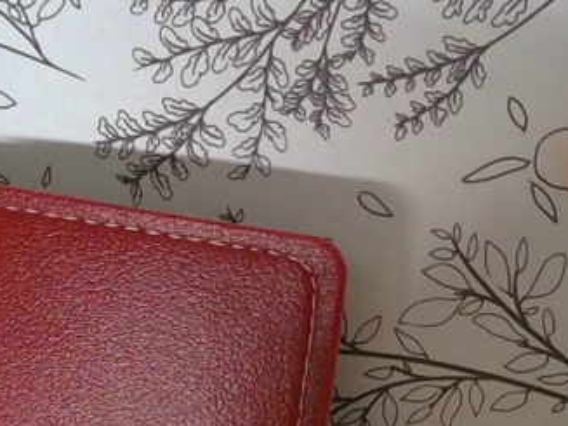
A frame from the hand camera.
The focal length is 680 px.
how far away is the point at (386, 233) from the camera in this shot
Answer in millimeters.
99 mm.
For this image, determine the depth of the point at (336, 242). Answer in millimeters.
100 mm.
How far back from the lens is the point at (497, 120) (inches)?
3.7 in.
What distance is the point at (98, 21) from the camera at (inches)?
4.1 in.
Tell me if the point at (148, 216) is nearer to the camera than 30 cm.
Yes.
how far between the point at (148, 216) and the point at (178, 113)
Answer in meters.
0.016 m.
